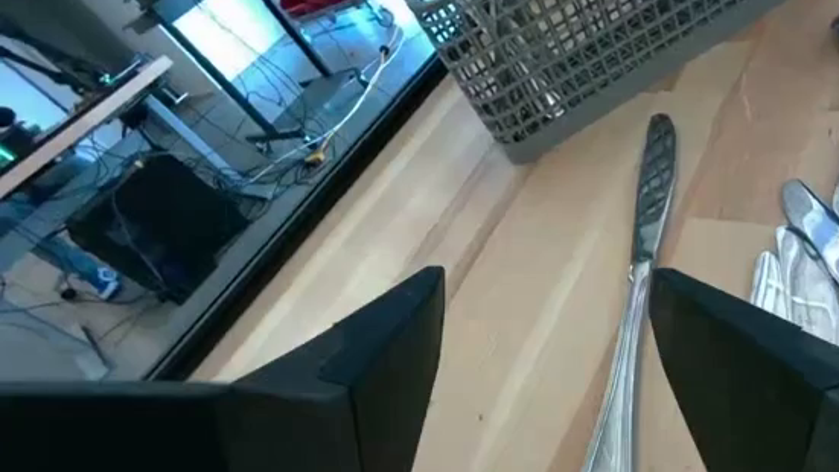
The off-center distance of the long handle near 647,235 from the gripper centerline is 75 millimeters to the right.
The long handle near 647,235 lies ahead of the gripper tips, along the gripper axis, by 152 millimeters.
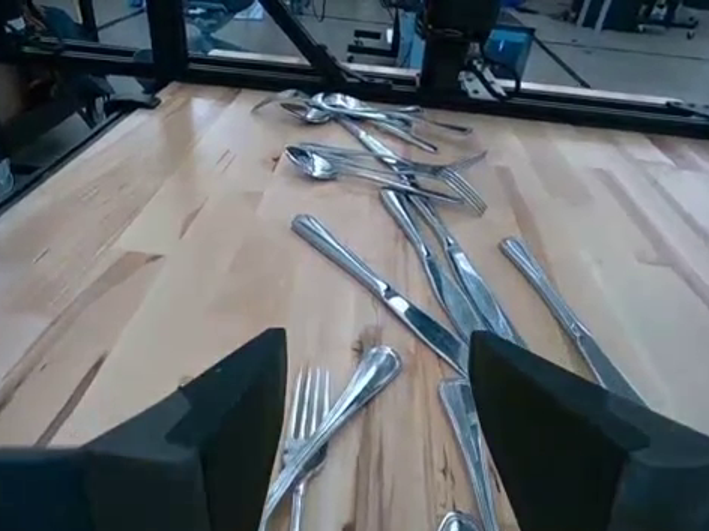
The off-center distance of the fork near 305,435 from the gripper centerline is 25 millimeters to the left.
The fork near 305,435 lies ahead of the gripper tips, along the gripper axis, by 93 millimeters.
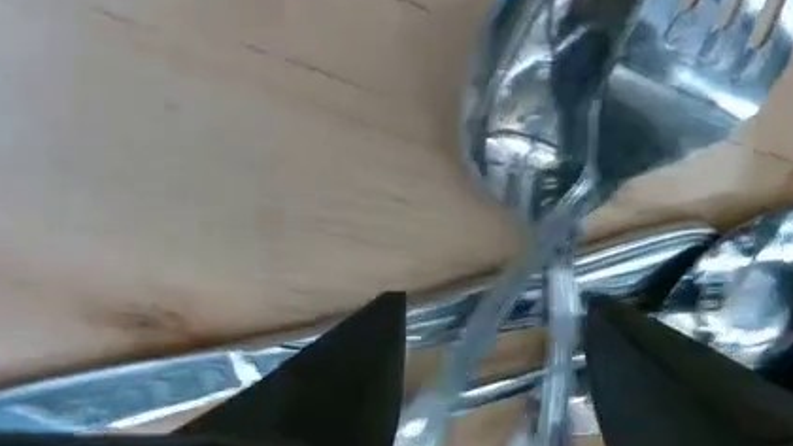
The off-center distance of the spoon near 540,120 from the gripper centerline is 9 millimeters to the right.
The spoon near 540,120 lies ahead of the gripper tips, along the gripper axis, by 19 millimeters.
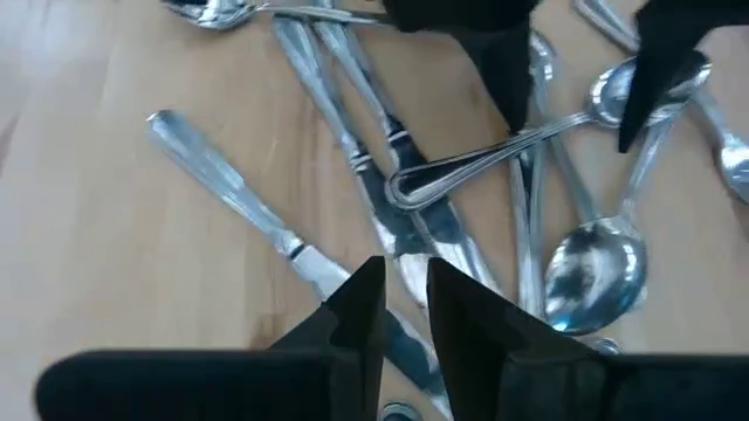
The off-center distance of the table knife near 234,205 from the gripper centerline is 82 millimeters to the left.
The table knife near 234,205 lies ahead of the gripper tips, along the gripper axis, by 86 millimeters.
